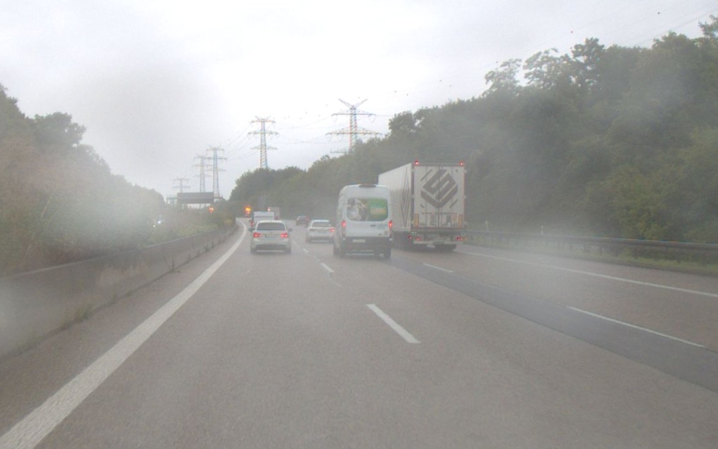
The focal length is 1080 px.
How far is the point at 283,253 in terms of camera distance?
44931 mm

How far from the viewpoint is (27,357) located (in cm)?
1167

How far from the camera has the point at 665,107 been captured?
79.4 metres

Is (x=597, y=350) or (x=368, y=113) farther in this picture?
(x=368, y=113)

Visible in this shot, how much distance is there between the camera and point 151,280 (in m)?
24.8

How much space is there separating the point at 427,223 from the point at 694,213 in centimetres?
1206

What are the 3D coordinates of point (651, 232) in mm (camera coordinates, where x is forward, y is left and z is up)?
(42989, -11449, -288)

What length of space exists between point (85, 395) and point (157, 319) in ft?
22.6

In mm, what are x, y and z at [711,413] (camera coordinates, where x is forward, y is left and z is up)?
(8891, -2843, -1461)

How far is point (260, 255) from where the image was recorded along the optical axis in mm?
44534

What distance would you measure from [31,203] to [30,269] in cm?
91

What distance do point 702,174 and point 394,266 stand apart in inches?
554

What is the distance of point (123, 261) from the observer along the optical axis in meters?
21.4

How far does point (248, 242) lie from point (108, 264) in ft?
81.6

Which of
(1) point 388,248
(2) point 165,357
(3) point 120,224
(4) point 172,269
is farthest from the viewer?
(1) point 388,248

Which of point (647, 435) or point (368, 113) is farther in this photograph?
point (368, 113)

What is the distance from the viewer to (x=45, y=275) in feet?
45.7

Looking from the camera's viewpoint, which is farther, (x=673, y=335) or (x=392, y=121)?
(x=392, y=121)

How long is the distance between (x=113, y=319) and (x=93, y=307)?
32 cm

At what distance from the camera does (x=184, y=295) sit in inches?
845

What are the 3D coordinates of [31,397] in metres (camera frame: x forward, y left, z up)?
(9.12, 2.82, -1.41)

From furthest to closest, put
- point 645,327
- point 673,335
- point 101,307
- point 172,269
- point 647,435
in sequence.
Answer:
point 172,269 → point 101,307 → point 645,327 → point 673,335 → point 647,435

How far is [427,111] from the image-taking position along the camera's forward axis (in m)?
49.1
